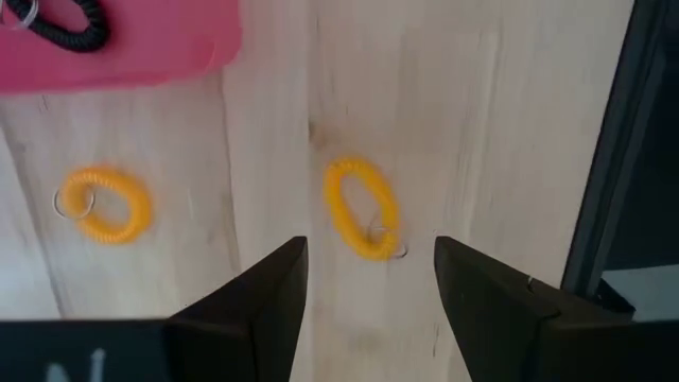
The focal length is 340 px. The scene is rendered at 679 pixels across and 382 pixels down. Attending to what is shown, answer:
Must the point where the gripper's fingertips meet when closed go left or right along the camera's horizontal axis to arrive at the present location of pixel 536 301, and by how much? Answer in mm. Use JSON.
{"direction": "right", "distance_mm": 26}

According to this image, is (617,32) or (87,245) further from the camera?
(87,245)

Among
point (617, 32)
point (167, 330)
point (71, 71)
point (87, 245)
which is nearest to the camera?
point (167, 330)

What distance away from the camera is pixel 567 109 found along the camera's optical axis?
172 mm

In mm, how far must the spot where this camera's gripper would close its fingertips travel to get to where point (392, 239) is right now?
94

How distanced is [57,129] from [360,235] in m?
0.189

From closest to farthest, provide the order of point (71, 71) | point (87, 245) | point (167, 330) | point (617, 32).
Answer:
1. point (167, 330)
2. point (617, 32)
3. point (71, 71)
4. point (87, 245)

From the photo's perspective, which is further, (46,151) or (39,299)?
(39,299)

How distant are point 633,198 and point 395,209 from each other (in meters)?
0.129

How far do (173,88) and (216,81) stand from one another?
0.026 m

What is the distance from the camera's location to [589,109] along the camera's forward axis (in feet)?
0.561

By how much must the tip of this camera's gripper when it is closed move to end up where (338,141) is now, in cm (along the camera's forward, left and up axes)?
(7.8, 1.2, 4.8)

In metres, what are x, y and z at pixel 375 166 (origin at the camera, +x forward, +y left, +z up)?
(0.190, -0.018, 0.015)

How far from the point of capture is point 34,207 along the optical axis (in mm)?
219

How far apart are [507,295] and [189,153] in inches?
7.17

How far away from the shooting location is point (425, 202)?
0.637ft

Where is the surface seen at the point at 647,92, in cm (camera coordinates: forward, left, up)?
(16.6, -14.9, 4.9)

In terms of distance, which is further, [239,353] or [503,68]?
[503,68]

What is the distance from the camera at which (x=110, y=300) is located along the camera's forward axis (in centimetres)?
23.9

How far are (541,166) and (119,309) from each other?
0.288 meters

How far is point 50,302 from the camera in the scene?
0.806 feet

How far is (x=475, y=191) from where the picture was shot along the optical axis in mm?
190

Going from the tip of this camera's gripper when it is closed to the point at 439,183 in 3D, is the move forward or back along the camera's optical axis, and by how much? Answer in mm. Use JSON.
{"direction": "forward", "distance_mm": 80}

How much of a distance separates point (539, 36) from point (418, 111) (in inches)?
2.58

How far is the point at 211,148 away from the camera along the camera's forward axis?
19.5cm

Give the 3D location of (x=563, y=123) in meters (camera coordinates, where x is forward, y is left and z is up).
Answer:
(0.174, -0.113, 0.036)

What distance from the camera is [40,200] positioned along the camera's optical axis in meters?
0.217
